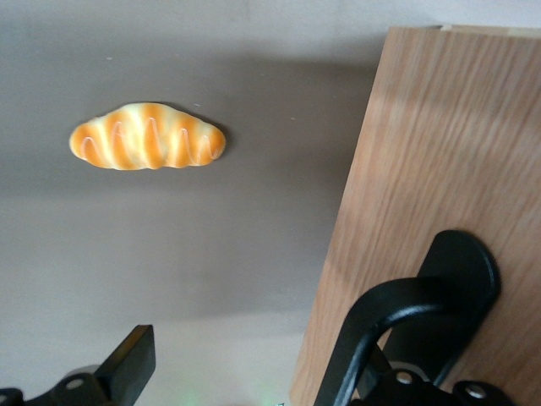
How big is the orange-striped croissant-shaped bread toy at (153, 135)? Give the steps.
Physical size ≈ 13.7 cm
Endpoints: (69, 139), (222, 132)
Apparent size = √((222 − 69)² + (139 − 132)²) = 153 px
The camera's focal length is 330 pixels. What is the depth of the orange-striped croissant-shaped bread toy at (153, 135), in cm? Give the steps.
Distance from the camera = focal length × physical size / apparent size = 330 × 13.7 / 153 = 29.5 cm
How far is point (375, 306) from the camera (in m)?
0.122
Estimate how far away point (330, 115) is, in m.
0.349
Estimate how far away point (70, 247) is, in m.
0.375
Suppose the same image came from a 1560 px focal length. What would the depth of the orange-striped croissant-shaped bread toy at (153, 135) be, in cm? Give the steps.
Distance from the camera = focal length × physical size / apparent size = 1560 × 13.7 / 153 = 139.7 cm
